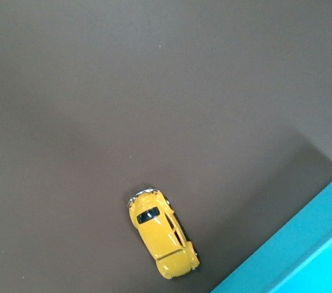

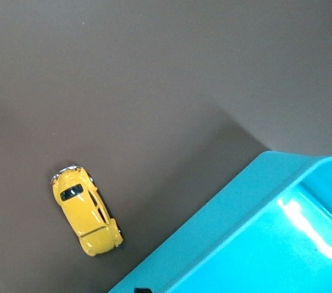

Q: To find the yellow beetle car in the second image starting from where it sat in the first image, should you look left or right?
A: Left
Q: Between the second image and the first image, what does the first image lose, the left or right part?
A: Right
